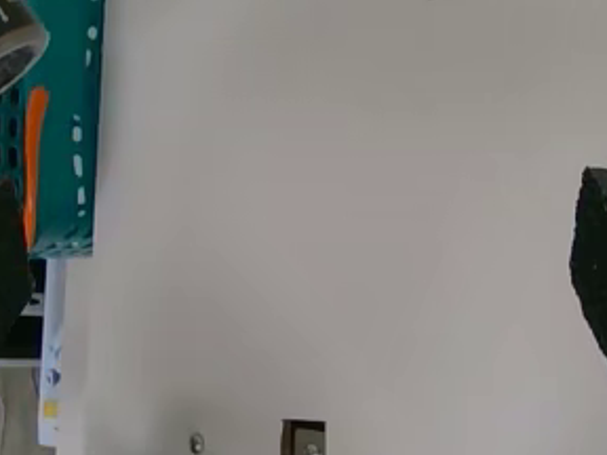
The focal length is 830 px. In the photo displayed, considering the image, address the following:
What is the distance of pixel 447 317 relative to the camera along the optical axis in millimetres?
447

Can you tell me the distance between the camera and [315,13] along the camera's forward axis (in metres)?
0.55

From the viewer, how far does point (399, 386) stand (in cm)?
46.6

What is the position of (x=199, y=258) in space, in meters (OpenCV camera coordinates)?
(-0.075, 0.022, 0.611)

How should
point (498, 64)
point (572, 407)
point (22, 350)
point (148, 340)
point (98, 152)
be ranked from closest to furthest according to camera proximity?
point (572, 407) → point (498, 64) → point (148, 340) → point (98, 152) → point (22, 350)

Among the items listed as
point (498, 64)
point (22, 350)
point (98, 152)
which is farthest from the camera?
point (22, 350)

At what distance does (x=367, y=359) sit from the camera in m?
0.48

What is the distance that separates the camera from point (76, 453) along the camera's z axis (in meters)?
0.81

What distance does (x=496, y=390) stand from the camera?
16.56 inches

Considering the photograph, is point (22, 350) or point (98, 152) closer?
point (98, 152)

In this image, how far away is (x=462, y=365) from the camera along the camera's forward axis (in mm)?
437

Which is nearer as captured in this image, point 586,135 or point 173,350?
point 586,135

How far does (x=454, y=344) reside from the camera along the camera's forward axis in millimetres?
443

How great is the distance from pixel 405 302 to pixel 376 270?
1.15 inches

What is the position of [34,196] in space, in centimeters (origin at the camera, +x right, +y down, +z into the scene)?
(-22.4, -2.6, 70.5)

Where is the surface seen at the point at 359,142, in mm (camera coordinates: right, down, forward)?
(35, -52, 507)

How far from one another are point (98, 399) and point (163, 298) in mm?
117

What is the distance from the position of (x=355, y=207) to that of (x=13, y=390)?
2057 mm

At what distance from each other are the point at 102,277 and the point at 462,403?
37.3cm

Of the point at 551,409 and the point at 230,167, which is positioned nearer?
the point at 551,409

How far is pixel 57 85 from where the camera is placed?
2.314 ft

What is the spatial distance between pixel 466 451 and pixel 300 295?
153 mm

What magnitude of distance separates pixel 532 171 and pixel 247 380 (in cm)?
24.5
